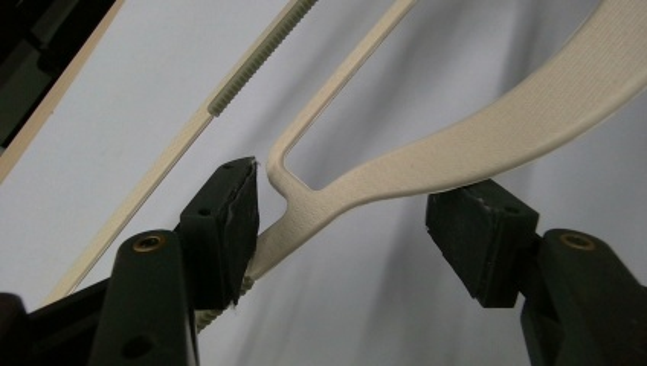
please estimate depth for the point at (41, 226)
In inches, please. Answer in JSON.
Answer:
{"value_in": 9.9}
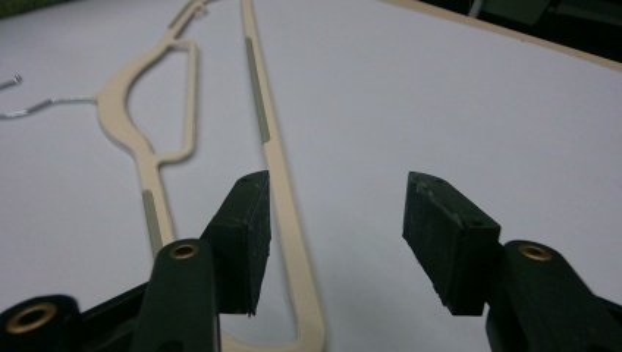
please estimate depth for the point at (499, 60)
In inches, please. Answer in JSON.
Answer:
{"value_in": 12.9}
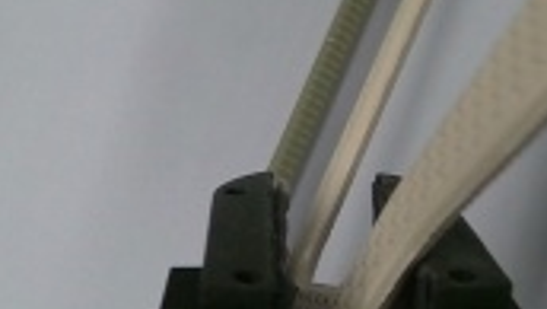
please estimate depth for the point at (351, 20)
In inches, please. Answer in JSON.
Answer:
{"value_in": 6.8}
